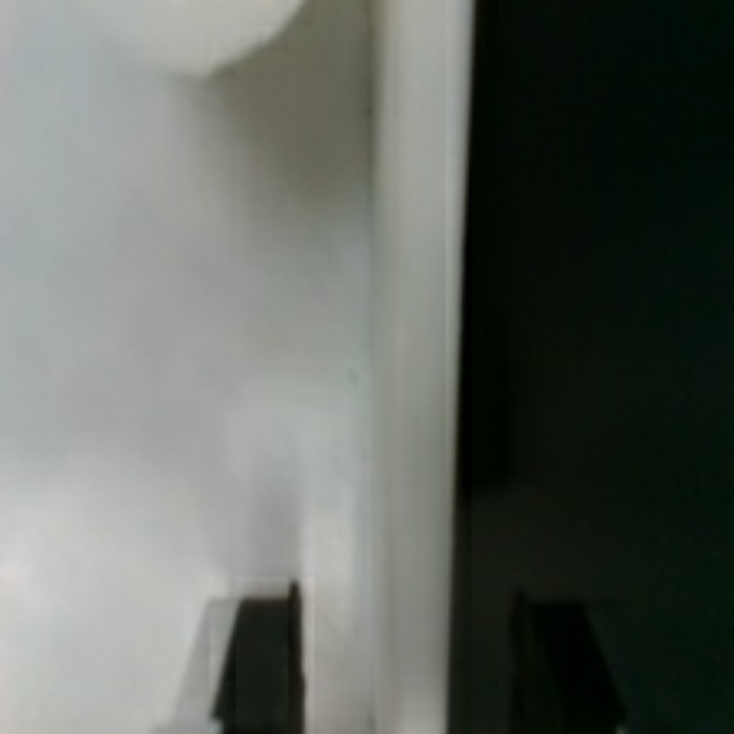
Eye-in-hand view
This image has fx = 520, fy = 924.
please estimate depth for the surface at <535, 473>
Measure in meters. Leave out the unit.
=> 0.101
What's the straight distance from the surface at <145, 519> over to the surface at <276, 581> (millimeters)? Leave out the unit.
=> 24
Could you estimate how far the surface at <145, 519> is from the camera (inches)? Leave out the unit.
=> 3.6
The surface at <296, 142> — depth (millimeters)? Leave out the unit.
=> 81
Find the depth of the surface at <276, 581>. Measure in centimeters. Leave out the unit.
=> 9.7
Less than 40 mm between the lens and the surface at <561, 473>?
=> Nope.
